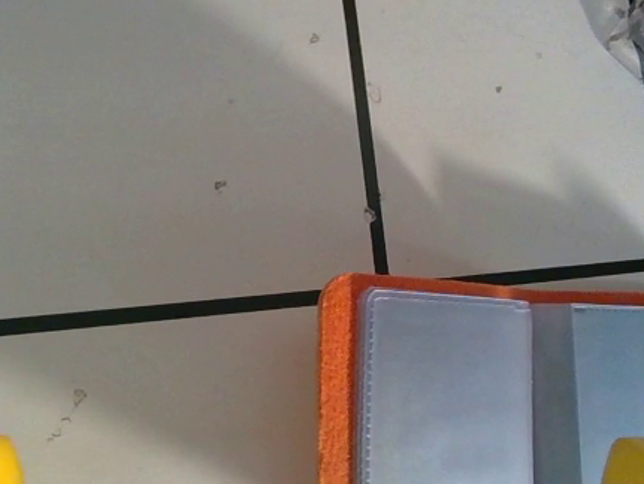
What's the distance to the spot at pixel (139, 8) from the camera position (millimeters)? Tell me briefly. Answer: Roughly 155 mm from the viewpoint.
How distant is the spot at pixel (139, 8) from the spot at pixel (342, 390) (millimeters)? Tell me briefly. Answer: 111 mm
Let me check the distance from the card holder at (447, 457) to the white tiled table at (157, 99). I need it in millimeters. Tell me briefly. Answer: Around 115 mm, point to point.
The spot at pixel (555, 435) vs the spot at pixel (589, 6), which is nearer the lens? Answer in a sentence. Answer: The spot at pixel (555, 435) is in front.
